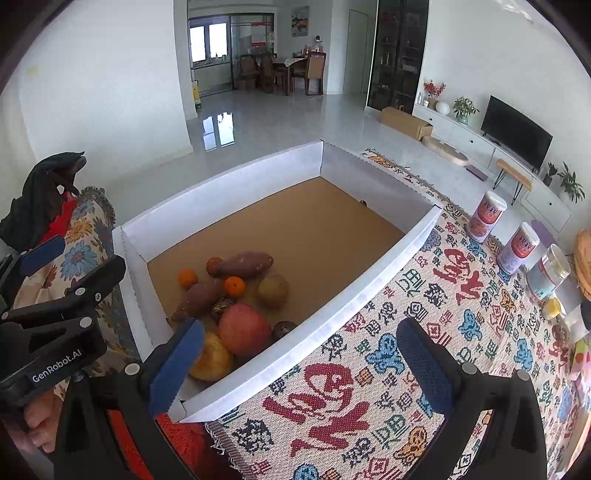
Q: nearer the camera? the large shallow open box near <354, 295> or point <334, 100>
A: the large shallow open box near <354, 295>
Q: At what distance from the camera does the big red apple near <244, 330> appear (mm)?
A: 241 mm
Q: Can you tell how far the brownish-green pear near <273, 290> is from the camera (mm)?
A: 299 mm
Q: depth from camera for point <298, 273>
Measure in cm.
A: 36.5 cm
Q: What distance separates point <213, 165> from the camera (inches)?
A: 64.5 in
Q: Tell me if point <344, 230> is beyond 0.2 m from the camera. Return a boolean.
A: true
